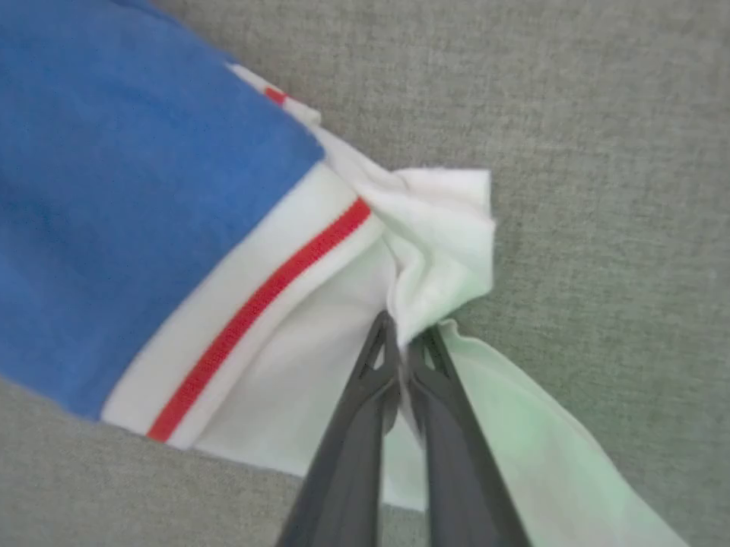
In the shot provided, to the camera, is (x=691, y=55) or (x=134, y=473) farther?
(x=134, y=473)

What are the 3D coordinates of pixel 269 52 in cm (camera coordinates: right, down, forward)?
(-2.2, -5.1, 8.8)

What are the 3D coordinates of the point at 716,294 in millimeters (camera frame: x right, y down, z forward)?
(81, 5, 78)

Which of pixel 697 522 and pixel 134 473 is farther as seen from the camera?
pixel 134 473

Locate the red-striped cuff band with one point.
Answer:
(253, 303)

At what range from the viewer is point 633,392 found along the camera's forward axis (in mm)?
84

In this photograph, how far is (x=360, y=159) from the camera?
0.086 meters

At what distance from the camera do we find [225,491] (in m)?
0.110

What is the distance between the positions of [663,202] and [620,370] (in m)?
0.040

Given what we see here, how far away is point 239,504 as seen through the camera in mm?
110

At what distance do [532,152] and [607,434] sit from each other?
0.232ft

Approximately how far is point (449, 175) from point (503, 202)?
14mm

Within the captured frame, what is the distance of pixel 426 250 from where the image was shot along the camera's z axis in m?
0.085

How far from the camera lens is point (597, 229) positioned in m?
0.080

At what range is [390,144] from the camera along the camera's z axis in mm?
86

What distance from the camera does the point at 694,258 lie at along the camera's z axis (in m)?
0.078

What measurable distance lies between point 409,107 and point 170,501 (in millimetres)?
128

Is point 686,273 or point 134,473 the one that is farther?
point 134,473
